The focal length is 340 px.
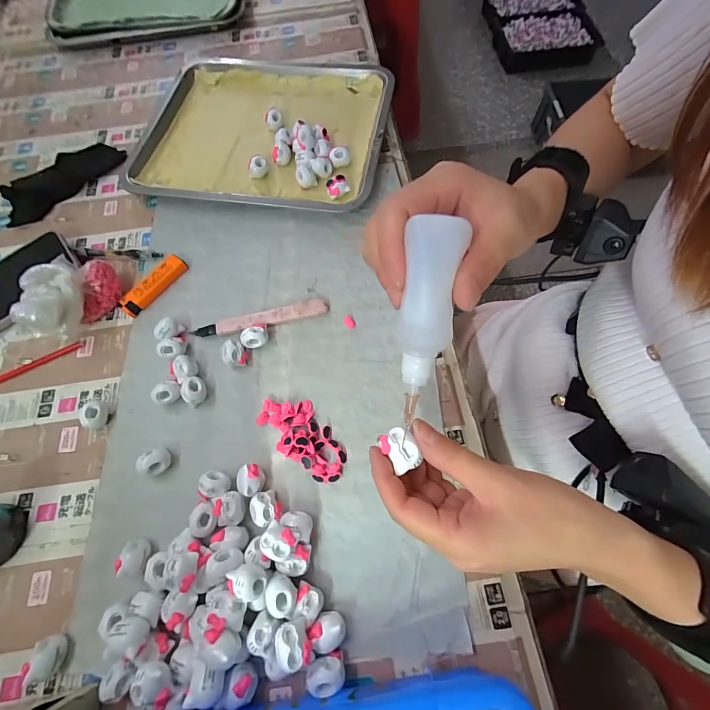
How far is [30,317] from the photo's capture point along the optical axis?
30.3 centimetres

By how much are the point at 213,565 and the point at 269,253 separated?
30.4 centimetres

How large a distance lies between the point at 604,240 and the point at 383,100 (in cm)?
36.6

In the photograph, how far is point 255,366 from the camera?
1.098 ft

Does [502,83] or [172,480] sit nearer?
[172,480]

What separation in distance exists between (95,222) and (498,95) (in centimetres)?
209.8

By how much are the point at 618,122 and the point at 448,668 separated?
0.427 metres

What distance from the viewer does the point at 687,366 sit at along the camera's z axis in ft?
0.675

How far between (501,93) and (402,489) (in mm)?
2279

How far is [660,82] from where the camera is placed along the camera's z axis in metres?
0.230

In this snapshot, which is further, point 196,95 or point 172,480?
point 196,95

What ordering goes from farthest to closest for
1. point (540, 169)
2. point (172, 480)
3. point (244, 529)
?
point (172, 480), point (244, 529), point (540, 169)

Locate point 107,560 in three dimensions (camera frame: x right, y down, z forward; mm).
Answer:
(-200, 166, 276)

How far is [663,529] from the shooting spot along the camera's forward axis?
19.8cm

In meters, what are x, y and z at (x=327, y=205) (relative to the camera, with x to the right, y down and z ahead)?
(-0.031, -0.169, 0.387)

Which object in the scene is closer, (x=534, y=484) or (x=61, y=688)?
(x=534, y=484)

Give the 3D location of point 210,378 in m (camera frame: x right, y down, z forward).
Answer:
(-0.141, 0.023, 0.334)

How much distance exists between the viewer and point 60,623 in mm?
263

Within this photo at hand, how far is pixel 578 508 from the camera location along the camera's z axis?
167 mm

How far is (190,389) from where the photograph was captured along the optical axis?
0.310 m

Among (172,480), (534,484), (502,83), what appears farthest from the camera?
(502,83)

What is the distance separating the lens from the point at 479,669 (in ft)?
0.762

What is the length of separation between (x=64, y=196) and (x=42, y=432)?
30.8 centimetres
